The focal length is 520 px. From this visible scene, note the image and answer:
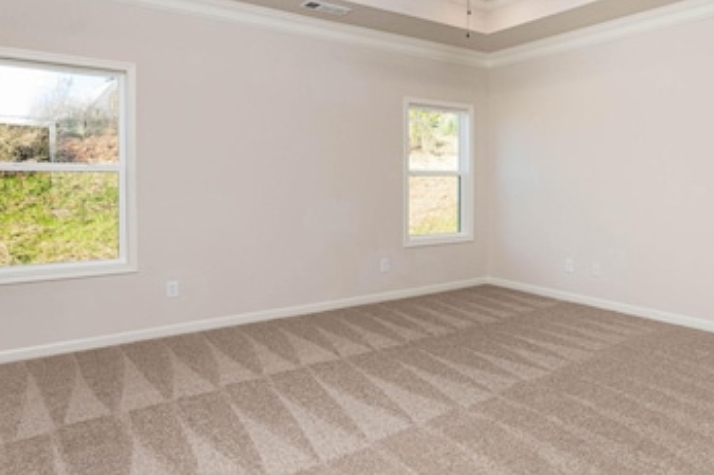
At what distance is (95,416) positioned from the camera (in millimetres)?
3008

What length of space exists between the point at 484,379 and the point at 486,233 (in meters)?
3.14

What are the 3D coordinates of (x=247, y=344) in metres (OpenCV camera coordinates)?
(-0.79, 0.79, 4.13)

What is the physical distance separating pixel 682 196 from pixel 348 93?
10.5ft

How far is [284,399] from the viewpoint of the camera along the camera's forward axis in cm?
312

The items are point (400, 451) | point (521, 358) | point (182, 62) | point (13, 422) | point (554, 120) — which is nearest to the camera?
point (400, 451)

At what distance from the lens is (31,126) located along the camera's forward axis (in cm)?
396

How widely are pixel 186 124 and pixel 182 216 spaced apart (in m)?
0.75

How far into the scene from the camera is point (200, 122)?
14.4 feet

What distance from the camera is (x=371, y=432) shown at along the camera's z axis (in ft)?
8.78

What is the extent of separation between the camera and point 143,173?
4226 millimetres

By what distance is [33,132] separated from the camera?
3.97 metres

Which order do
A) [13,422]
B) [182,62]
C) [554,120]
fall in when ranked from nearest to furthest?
1. [13,422]
2. [182,62]
3. [554,120]

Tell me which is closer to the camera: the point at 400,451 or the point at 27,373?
the point at 400,451

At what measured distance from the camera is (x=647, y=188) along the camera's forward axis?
4.47 meters

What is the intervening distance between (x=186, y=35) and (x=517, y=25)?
2978 mm

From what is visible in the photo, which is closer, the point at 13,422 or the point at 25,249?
the point at 13,422

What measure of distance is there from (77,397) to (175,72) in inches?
96.7

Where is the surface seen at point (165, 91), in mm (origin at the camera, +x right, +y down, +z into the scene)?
(-1470, -1167, 4253)

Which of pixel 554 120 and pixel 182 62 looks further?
pixel 554 120

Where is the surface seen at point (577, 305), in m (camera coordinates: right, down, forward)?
(2.24, 0.67, 5.06)

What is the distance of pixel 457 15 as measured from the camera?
4.90 metres

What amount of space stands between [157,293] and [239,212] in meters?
0.90
